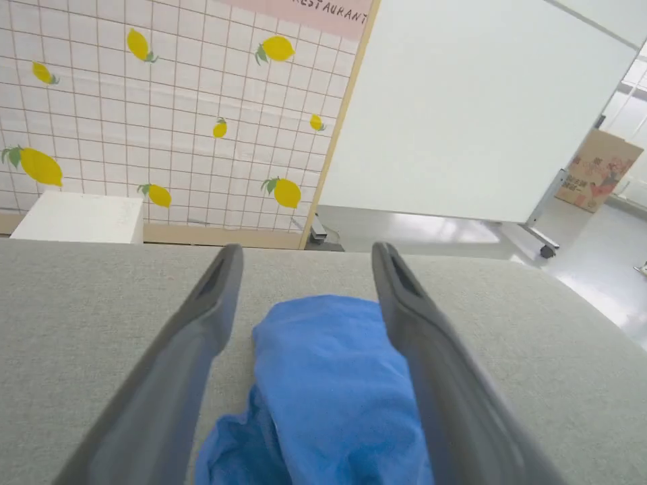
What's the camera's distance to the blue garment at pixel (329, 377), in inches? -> About 8 inches
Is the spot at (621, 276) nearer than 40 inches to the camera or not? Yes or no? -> No
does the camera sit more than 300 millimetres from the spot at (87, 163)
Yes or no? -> Yes
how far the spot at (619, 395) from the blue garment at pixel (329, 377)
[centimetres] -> About 38 centimetres
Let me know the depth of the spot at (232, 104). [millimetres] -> About 724 millimetres
